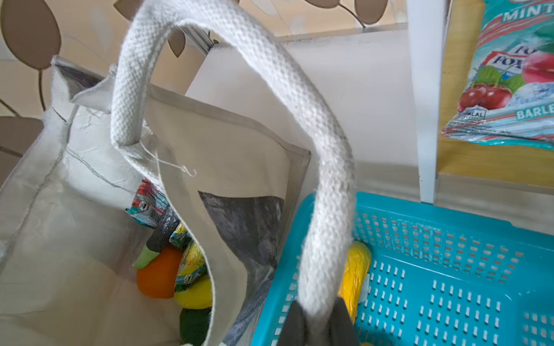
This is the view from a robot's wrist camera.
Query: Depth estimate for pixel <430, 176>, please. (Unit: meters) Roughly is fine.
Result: 0.18 meters.
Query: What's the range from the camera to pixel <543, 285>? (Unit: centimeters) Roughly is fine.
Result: 19 centimeters.
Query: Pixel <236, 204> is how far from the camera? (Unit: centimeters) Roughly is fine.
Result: 27 centimeters.
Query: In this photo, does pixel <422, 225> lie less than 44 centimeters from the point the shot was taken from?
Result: Yep.
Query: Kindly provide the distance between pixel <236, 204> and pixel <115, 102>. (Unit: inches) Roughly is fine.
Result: 6 inches.
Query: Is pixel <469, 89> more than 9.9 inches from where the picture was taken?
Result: Nope.
